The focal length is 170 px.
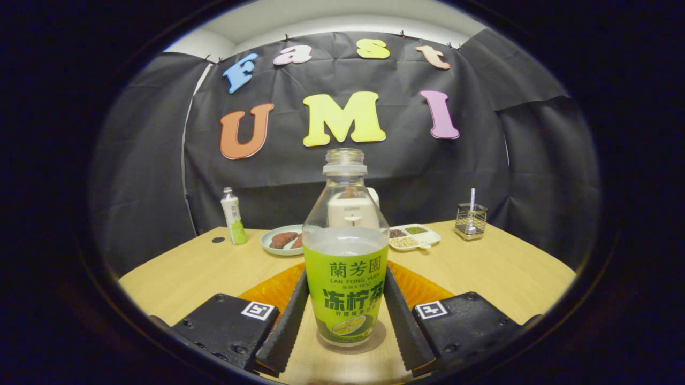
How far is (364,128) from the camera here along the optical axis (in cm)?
63.8

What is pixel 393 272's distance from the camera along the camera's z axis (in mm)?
118

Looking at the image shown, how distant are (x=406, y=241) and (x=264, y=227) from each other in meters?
0.577

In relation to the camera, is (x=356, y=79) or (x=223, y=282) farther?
(x=356, y=79)

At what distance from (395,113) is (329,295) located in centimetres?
74.0

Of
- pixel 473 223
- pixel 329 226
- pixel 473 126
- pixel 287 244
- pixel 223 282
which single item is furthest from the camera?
pixel 473 126

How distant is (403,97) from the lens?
0.616m

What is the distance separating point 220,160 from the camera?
636mm

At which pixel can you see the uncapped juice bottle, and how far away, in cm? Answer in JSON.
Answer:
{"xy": [345, 257], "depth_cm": 9.5}

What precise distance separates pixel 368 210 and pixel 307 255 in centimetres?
5.4

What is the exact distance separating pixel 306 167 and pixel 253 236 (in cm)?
36.5

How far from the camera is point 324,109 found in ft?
2.094

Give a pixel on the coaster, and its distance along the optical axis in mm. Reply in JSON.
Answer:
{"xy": [218, 240], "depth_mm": 487}

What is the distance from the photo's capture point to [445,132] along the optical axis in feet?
2.026

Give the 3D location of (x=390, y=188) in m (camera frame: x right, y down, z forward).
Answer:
(0.166, -0.033, 0.652)

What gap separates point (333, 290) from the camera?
9.6 centimetres

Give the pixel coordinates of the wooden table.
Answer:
(497,267)

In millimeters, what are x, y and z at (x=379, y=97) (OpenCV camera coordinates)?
(140, -492, 625)

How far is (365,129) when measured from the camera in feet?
2.093

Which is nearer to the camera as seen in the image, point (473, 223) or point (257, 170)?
point (473, 223)
